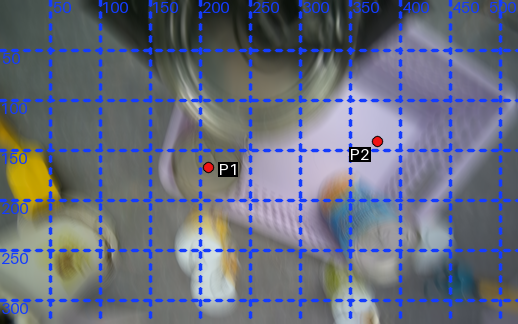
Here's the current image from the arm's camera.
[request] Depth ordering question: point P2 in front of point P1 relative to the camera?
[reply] no
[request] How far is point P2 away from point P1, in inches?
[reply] It's about 10.4 inches.
